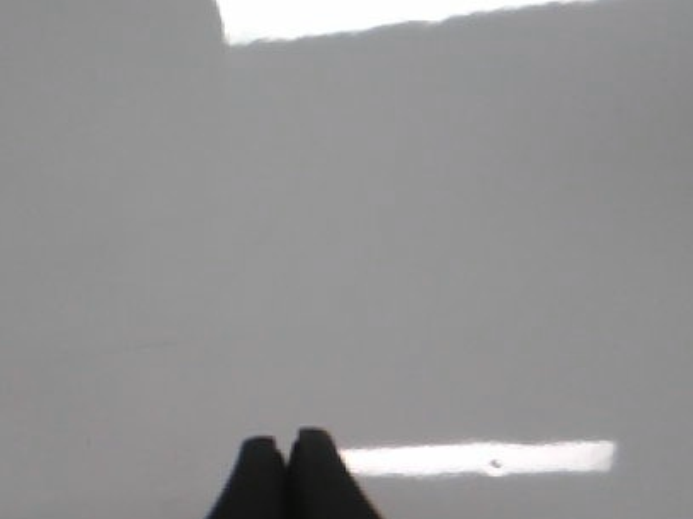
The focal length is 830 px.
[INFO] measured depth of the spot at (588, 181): 27.8 centimeters
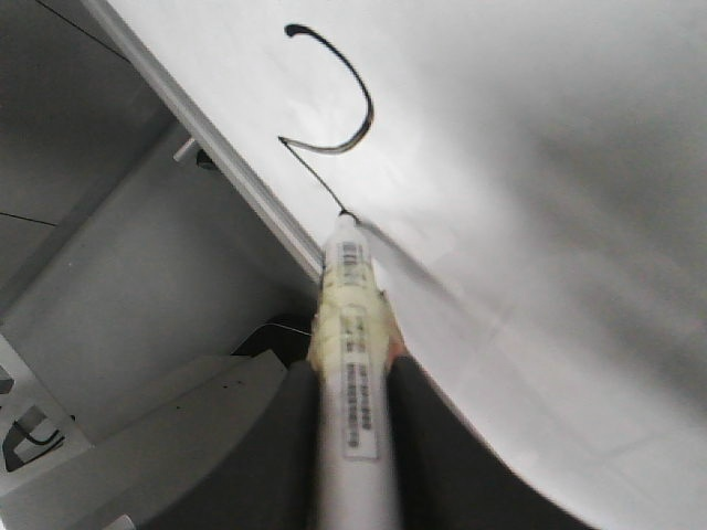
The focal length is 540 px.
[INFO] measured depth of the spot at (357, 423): 9.5 centimeters
